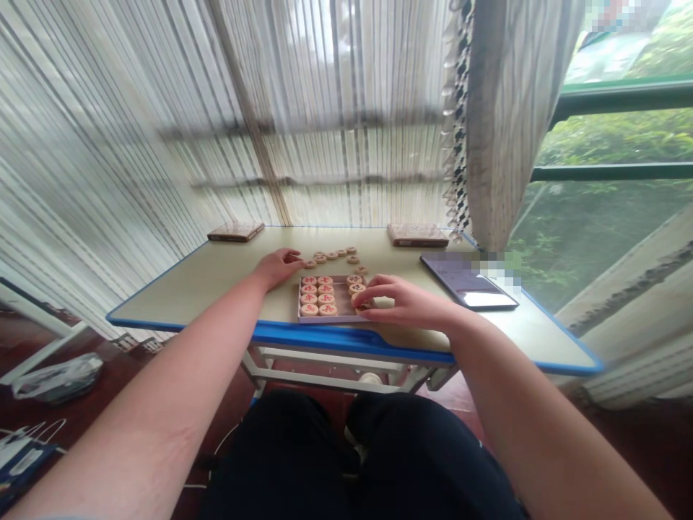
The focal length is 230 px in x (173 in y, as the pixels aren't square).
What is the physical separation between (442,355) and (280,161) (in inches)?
22.68

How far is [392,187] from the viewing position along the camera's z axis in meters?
0.562

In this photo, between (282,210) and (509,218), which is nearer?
(509,218)

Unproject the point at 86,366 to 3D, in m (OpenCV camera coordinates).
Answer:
(-1.200, 0.657, 0.837)

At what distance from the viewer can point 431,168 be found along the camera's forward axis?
529 millimetres

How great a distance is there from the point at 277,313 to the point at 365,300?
13.5 centimetres

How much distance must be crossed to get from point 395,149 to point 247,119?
0.312m

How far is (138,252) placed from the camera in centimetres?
58.6

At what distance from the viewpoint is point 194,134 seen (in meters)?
0.432

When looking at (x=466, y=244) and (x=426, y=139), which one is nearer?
(x=426, y=139)

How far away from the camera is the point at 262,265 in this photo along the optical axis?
36.7cm

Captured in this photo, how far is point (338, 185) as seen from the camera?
21.37 inches

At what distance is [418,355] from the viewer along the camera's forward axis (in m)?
0.315

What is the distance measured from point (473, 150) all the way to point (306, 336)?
46.1cm

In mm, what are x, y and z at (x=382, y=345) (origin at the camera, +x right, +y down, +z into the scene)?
(42, 150, 314)

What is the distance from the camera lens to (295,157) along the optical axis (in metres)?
0.473

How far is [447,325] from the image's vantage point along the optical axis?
26.9 centimetres

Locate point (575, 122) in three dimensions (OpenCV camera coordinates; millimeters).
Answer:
(2366, -1941, 2873)

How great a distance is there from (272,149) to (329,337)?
52.2cm

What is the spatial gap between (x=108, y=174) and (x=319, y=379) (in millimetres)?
967

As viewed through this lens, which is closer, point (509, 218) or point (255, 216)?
point (509, 218)
